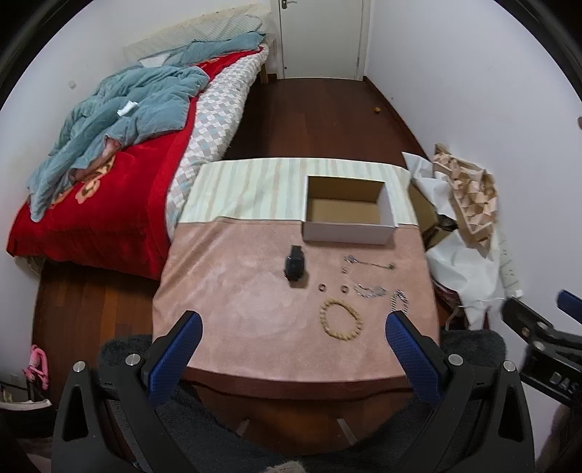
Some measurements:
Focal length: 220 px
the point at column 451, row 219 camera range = 75.5 cm
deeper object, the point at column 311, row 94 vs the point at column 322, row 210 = the point at column 311, row 94
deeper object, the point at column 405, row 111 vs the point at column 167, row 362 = the point at column 405, row 111
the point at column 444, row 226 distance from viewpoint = 77.2 cm
